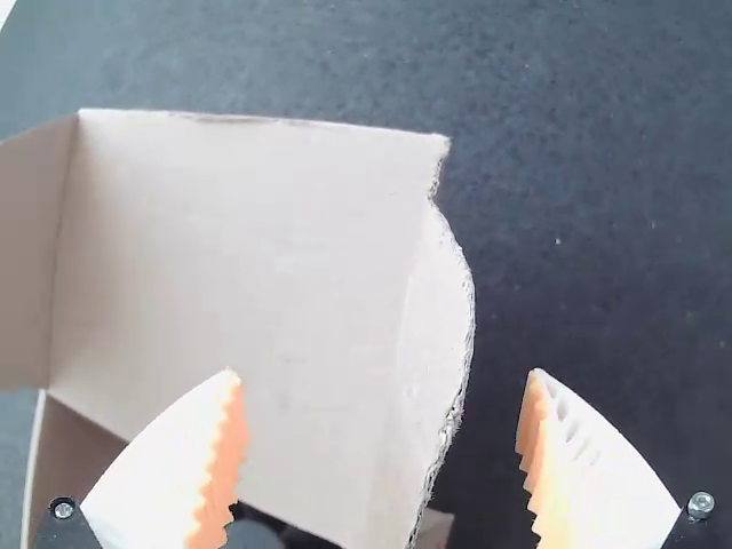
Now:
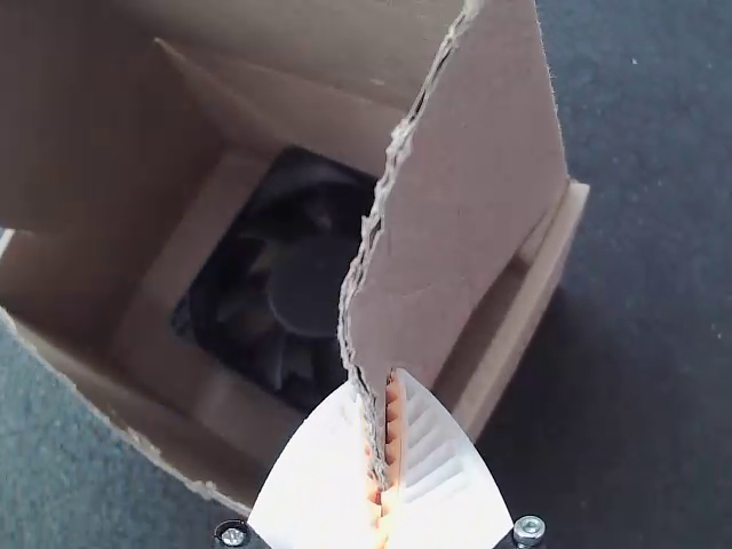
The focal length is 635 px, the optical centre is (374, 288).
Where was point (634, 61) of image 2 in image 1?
[557, 242]
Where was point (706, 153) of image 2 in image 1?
[631, 357]
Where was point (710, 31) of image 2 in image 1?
[660, 168]
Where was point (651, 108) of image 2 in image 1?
[571, 307]
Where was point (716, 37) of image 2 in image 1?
[667, 175]
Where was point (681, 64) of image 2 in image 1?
[615, 234]
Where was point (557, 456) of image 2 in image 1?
out of view
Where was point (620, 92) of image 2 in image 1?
[537, 291]
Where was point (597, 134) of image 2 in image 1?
[506, 353]
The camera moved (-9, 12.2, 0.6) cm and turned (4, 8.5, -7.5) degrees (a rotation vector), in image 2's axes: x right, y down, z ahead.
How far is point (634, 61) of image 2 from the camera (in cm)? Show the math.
In image 1: (557, 242)
Lens distortion: too large to triangulate
Depth: about 27.4 cm
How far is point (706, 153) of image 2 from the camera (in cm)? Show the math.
In image 1: (631, 357)
Lens distortion: too large to triangulate
Depth: about 25.1 cm
